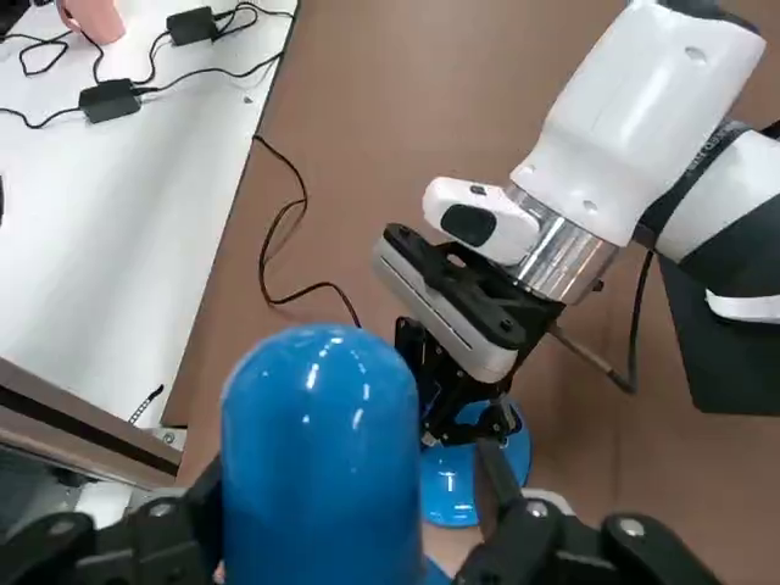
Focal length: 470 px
(1) What do the fingertips have to move, sideways, up/down and forward/back, to reach the blue lampshade near (321, 439) (cm)? Leave out the unit. Count right and down and forward as positive.
Solution: [-0.7, -2.4, -4.5]
